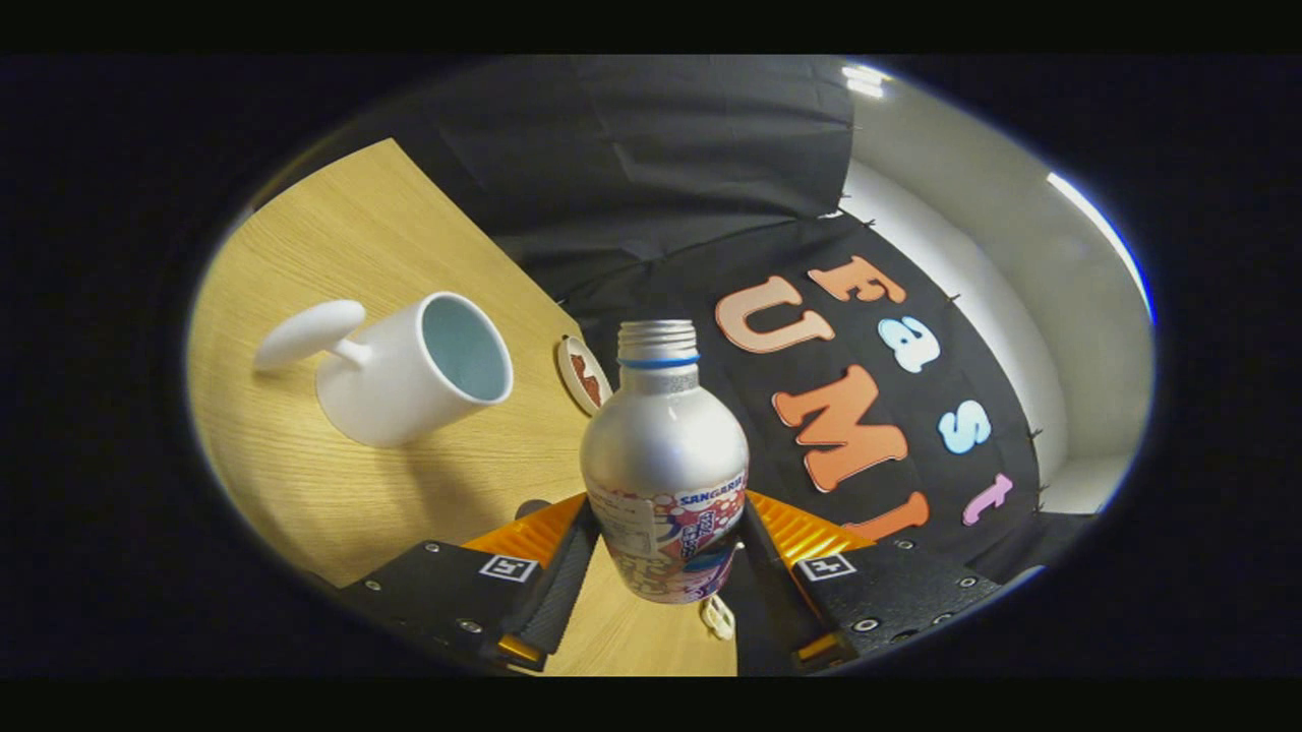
(1) Would the smooth silver metal bottle near <664, 478> go between two walls 3 cm apart?
Solution: No.
(2) What distance separates the glossy white cup near <412, 372> from the smooth silver metal bottle near <664, 478> in centimetres? Reply in plain English.
Solution: My estimate is 11.9 cm.
